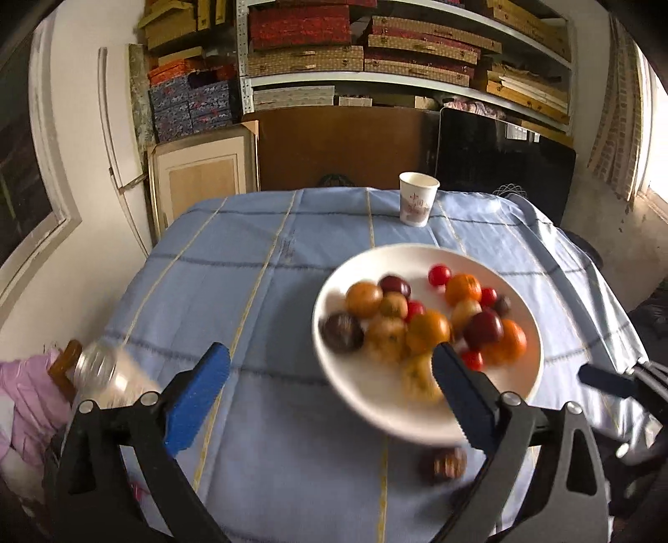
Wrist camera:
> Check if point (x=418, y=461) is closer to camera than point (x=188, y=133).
Yes.
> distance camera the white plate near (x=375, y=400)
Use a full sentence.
The camera is separated from the white plate near (x=375, y=400) by 19.9 centimeters.
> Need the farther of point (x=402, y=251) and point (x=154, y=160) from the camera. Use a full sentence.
Between point (x=402, y=251) and point (x=154, y=160), the object deeper in the scene is point (x=154, y=160).
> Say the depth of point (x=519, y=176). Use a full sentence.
From where the picture was taken, point (x=519, y=176) is about 101.2 centimeters away.
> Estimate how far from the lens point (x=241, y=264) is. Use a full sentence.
Seen from the camera, point (x=241, y=264) lies at a depth of 36.7 centimeters.
